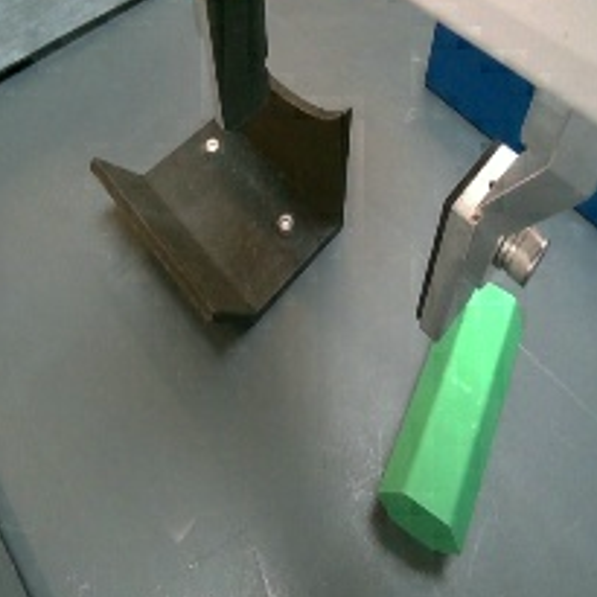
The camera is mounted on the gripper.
### Locate any fixture and estimate the distance from the camera (centimetres). Answer missing if you can't see it.
(x=222, y=205), 30 cm

### Estimate how far from the lens point (x=595, y=269) is. Roughly is fine.
The depth is 29 cm.

